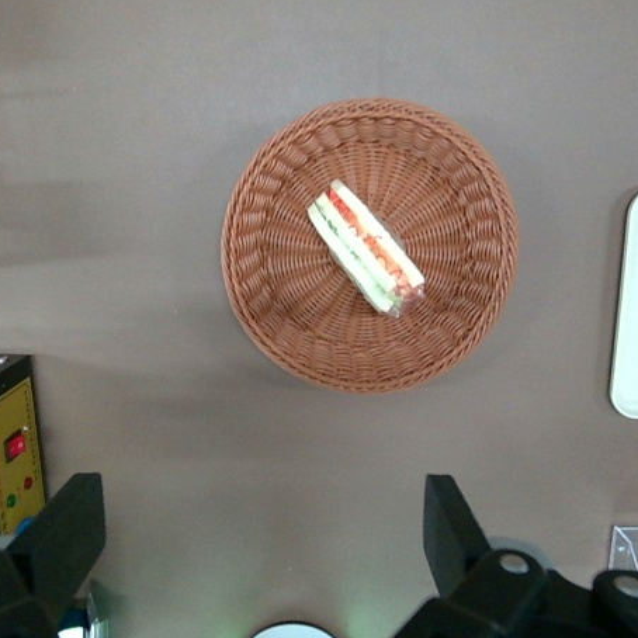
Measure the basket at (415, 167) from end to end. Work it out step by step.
True size ≈ 28.9 cm
Endpoints: (222, 245), (516, 245)
Size in the image = 516 - 222 = 294 px
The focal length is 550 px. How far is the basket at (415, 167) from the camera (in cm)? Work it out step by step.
Depth = focal length × true size / size in the image = 550 × 28.9 / 294 = 54.1 cm
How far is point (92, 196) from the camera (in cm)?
58.4
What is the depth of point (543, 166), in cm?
57.1
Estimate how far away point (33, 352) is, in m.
0.62
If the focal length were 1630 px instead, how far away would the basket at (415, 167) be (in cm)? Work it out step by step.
Depth = focal length × true size / size in the image = 1630 × 28.9 / 294 = 160.2 cm
